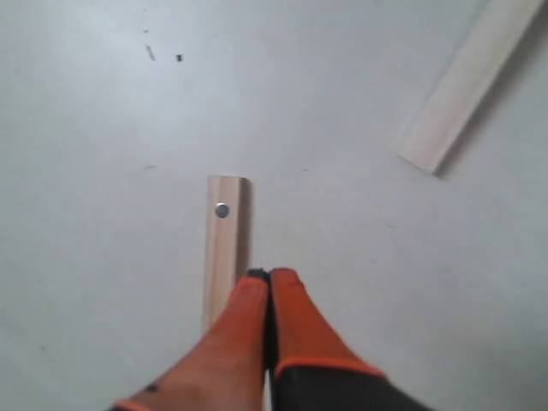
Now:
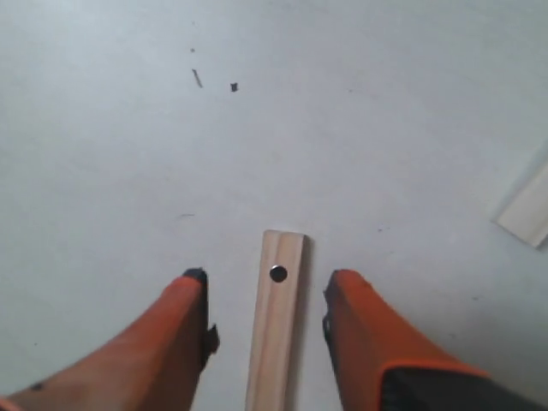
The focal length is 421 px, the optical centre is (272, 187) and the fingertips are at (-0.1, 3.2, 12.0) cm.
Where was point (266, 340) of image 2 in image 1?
[215, 269]
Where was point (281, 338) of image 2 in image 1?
[226, 265]
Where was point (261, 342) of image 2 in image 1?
[210, 270]
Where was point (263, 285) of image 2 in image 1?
[210, 222]
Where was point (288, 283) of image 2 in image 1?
[231, 219]
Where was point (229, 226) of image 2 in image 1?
[181, 174]
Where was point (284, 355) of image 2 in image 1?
[229, 280]
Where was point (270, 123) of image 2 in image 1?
[210, 85]
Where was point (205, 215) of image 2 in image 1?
[163, 165]
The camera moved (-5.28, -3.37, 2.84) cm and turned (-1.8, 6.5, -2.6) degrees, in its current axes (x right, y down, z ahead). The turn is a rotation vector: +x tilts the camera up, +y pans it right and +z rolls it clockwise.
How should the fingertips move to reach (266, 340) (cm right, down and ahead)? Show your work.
Match in image 1: (215, 269)
Lens distortion: small
With the camera's turn undone = (215, 269) rotated by (1.8, -6.5, 2.6) degrees = (162, 253)
Disparity in x = 162 - 266 = -104 px
Pixels from centre = 162 - 272 = -110 px
Depth = (focal length * move right - pixels from centre * move ahead) / disparity = (421 * (-5.28) - (-110) * 2.84) / (-104) = (-2222.88 - (-312.4)) / (-104) = -1910.48 / (-104) = 18.4 cm
Right of the camera = (x - centre x) * depth / focal length = (266 - 272) * 18.4 / 421 = -0.3 cm
Down from the camera = (y - centre y) * depth / focal length = (340 - 187) * 18.4 / 421 = 6.7 cm
Offset = (right, down, depth) - fingertips = (-0.3, 6.7, 18.4) - (-0.1, 3.2, 12.0) = (-0.2, 3.5, 6.4) cm
Would the fingertips close on that exact spot? no
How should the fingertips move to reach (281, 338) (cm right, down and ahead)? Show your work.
Match in image 1: (226, 265)
Lens distortion: small
With the camera's turn undone = (226, 265) rotated by (1.8, -6.5, 2.6) degrees = (174, 249)
Disparity in x = 174 - 281 = -107 px
Pixels from centre = 174 - 272 = -98 px
Depth = (focal length * move right - pixels from centre * move ahead) / disparity = (421 * (-5.28) - (-98) * 2.84) / (-107) = (-2222.88 - (-278.32)) / (-107) = -1944.56 / (-107) = 18.2 cm
Right of the camera = (x - centre x) * depth / focal length = (281 - 272) * 18.2 / 421 = 0.4 cm
Down from the camera = (y - centre y) * depth / focal length = (338 - 187) * 18.2 / 421 = 6.5 cm
Offset = (right, down, depth) - fingertips = (0.4, 6.5, 18.2) - (-0.1, 3.2, 12.0) = (0.5, 3.3, 6.2) cm
Would the fingertips close on that exact spot? no
